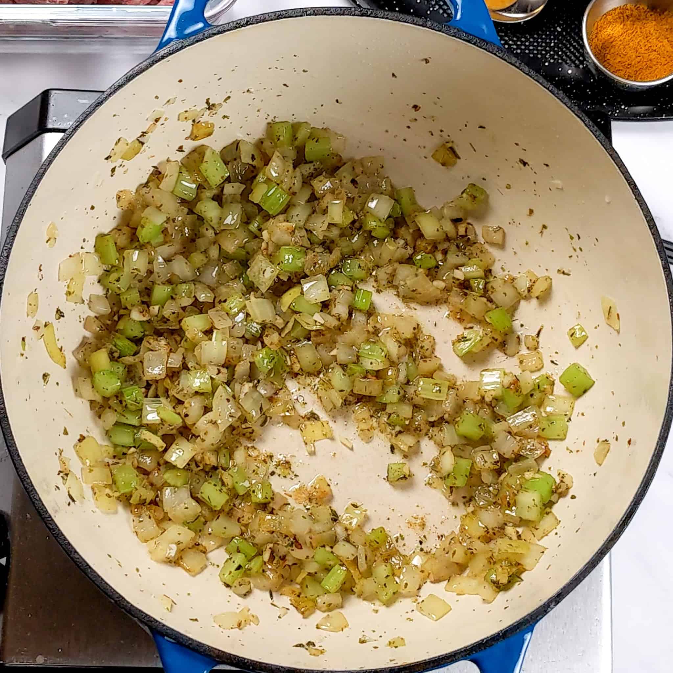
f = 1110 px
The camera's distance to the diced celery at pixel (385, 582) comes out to 44.0 cm.
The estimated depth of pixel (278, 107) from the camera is 44.5 cm.
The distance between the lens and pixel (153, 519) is 43.8 cm.
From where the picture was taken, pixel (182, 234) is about 45.4 cm away.
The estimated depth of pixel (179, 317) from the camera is 45.4 cm.
